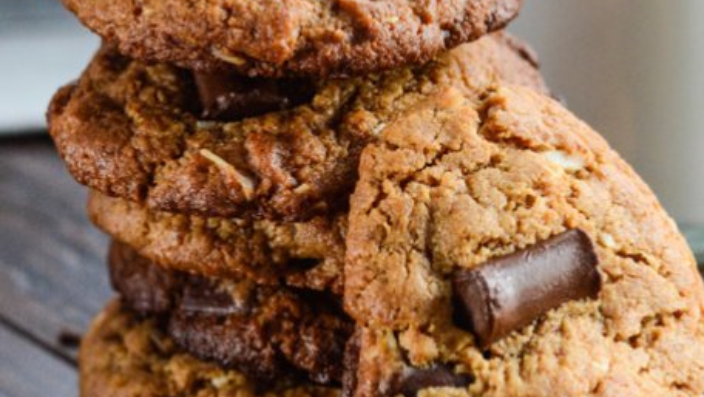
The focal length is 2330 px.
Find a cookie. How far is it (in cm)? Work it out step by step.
Pixel: (238, 150)
Edge pixels: (62, 155), (544, 85)
Apparent size = sqrt((544 - 62)^2 + (155 - 85)^2) = 487 px
Physical size ≈ 7.2 cm
Depth = focal length * physical size / apparent size = 2330 * 7.2 / 487 = 34.4 cm
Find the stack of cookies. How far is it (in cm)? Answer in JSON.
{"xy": [363, 204], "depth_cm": 33.3}
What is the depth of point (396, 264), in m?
0.33
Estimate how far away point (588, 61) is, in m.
0.43
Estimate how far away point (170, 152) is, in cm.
34.3
